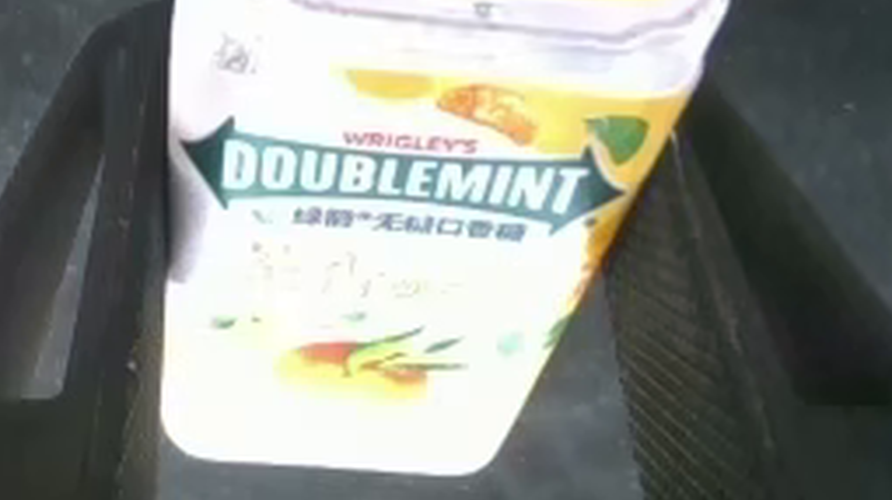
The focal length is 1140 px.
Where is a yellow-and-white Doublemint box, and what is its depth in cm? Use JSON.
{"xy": [428, 155], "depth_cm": 10.3}
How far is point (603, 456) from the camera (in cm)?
22.6
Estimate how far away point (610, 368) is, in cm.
19.9
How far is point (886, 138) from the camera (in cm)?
14.5
